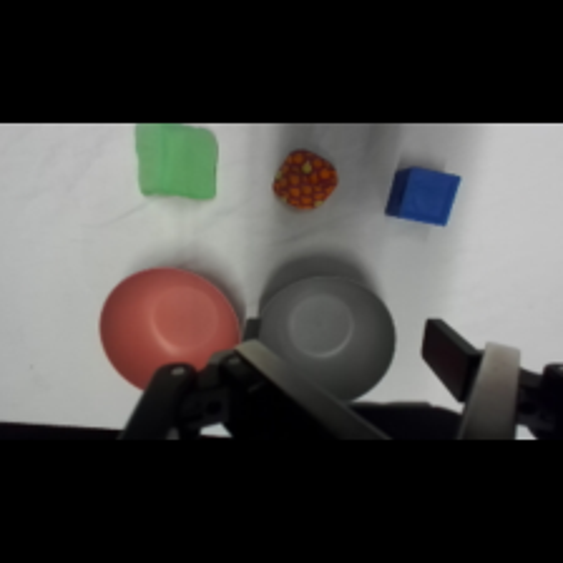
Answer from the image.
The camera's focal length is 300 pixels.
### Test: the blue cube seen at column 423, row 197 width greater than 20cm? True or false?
False

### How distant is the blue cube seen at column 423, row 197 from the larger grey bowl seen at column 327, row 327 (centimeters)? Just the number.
20.4

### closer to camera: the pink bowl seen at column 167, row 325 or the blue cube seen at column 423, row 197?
blue cube

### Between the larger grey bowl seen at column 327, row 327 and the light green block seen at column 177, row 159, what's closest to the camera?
light green block

